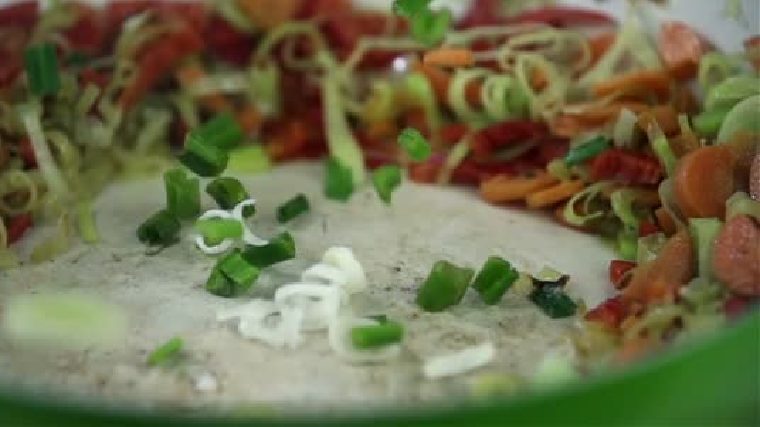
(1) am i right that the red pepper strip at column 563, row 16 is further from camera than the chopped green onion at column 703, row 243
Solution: yes
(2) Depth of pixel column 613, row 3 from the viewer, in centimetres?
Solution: It's about 62.5 centimetres away.
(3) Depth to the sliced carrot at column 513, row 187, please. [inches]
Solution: 22.8 inches, roughly.
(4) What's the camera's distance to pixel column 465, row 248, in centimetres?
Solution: It's 55.6 centimetres away.
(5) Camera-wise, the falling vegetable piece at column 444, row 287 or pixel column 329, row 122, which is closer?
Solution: The falling vegetable piece at column 444, row 287 is closer to the camera.
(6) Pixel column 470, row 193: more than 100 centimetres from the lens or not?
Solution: no
